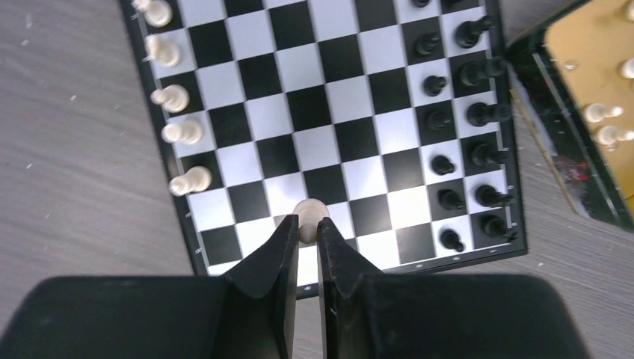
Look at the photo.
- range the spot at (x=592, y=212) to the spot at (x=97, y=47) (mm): 429
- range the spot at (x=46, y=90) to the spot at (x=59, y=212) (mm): 104
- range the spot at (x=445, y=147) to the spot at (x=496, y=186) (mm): 54
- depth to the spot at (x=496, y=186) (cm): 26.1
